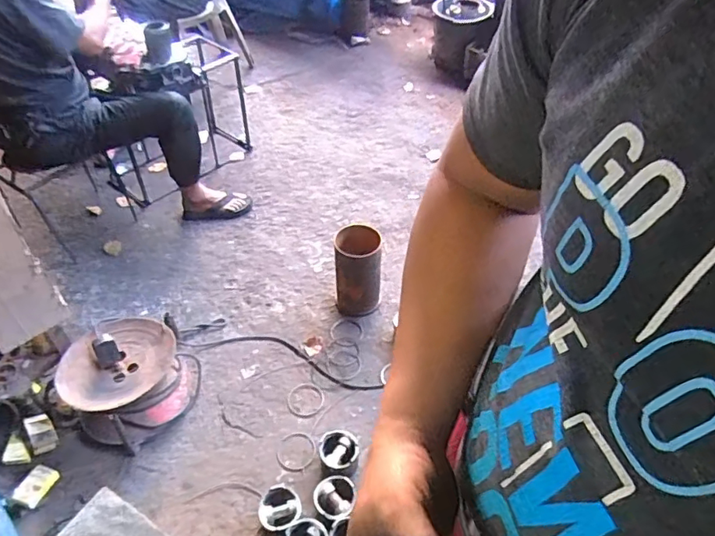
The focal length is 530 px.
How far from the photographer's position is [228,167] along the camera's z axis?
2180 mm

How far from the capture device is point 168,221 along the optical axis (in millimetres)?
1970

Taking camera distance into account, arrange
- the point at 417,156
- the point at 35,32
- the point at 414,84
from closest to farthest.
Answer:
the point at 35,32
the point at 417,156
the point at 414,84

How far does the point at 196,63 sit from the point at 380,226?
0.84 m

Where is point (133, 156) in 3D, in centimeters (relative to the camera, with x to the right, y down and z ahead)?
(-93.2, -46.6, 219.4)

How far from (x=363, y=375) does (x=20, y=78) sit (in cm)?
126.6

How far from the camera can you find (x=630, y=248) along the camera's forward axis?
0.21m

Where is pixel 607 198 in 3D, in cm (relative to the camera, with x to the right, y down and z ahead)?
(10.1, -2.8, 21.4)

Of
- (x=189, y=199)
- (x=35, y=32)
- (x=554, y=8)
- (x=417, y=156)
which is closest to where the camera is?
(x=554, y=8)

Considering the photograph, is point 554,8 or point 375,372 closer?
point 554,8

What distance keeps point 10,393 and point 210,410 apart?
48.7cm

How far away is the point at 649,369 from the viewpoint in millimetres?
209

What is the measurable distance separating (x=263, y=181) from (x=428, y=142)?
728 millimetres

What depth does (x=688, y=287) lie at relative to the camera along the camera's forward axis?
0.624ft

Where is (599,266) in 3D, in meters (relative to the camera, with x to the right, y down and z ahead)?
(0.102, -0.001, 0.222)

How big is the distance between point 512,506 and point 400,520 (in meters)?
0.07

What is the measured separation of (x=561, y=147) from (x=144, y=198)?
2.05 meters

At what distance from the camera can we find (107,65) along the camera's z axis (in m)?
1.71

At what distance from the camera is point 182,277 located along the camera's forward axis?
178.8 centimetres

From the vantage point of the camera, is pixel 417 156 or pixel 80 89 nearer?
pixel 80 89

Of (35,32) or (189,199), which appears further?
(189,199)

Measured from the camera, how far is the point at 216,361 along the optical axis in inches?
61.12

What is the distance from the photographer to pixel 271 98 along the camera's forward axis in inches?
101.74
